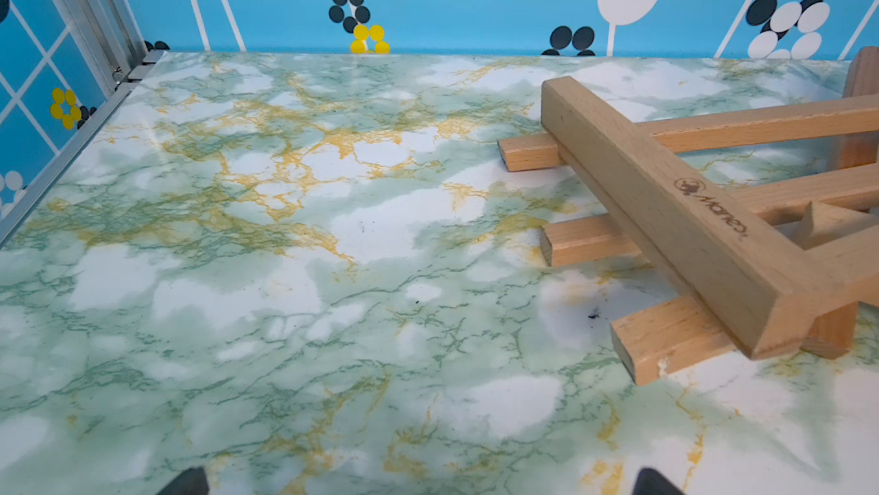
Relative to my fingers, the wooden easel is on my right.
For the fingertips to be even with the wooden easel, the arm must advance 4.4 centimeters.
